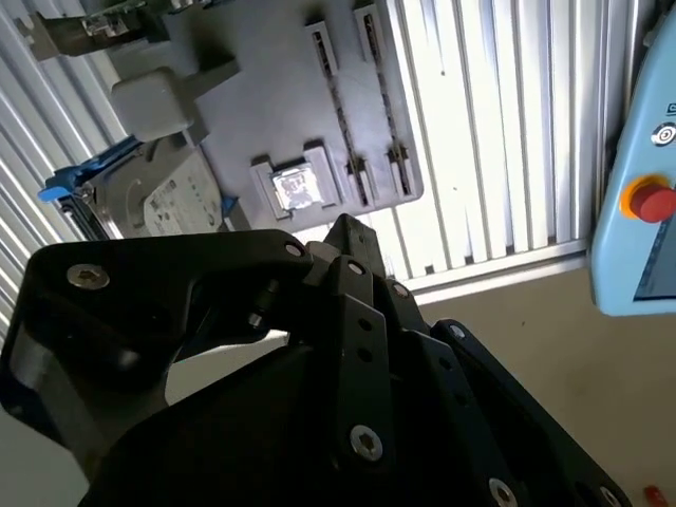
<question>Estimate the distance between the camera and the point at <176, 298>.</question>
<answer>7.8 centimeters</answer>
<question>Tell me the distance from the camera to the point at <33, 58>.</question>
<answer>31.8 centimeters</answer>
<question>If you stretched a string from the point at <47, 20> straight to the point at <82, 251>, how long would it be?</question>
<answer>19.1 centimeters</answer>
